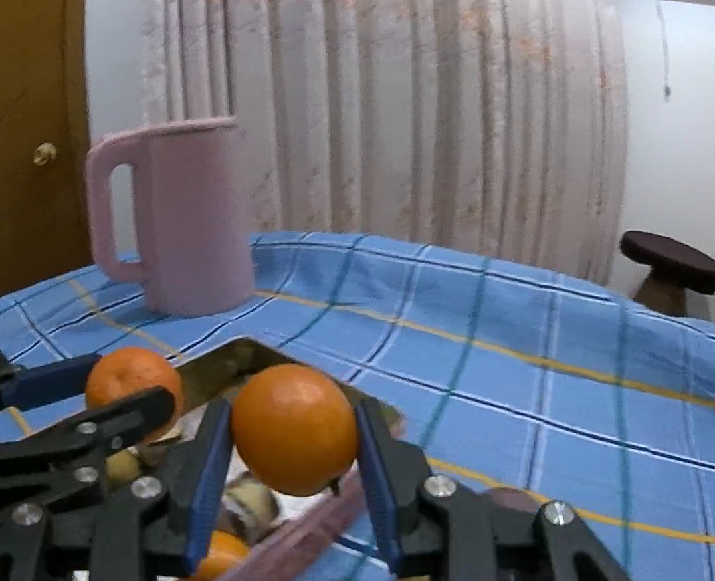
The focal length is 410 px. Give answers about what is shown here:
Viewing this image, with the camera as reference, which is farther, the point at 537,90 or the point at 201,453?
the point at 537,90

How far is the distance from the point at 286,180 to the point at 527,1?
134.9 centimetres

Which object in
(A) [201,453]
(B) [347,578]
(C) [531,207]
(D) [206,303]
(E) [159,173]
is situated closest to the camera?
(A) [201,453]

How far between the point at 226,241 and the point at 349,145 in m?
0.86

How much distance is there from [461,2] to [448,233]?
2.789ft

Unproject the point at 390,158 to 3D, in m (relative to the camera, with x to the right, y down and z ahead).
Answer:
(0.115, -0.425, 1.271)

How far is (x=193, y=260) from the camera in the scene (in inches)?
16.11

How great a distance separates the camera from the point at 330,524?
0.578ft

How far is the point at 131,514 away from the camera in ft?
0.20

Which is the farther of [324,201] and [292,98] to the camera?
[324,201]

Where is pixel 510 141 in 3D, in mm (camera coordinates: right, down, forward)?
(629, -588, 1475)

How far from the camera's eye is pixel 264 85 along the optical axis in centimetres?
95.2

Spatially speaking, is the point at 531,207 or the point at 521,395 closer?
the point at 521,395

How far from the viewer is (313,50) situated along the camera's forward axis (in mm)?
969

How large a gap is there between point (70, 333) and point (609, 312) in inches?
21.80

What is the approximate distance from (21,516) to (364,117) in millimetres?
1297

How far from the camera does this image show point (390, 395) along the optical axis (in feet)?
1.02

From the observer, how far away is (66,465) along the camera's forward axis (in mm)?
92

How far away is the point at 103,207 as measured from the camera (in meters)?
0.35

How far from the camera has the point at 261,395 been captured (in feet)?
0.35

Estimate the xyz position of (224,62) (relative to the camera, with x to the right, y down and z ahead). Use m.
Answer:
(-0.315, -0.587, 0.881)

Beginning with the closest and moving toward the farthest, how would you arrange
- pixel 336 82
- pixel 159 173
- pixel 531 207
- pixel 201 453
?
pixel 201 453, pixel 159 173, pixel 336 82, pixel 531 207

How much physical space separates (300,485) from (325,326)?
31.0cm
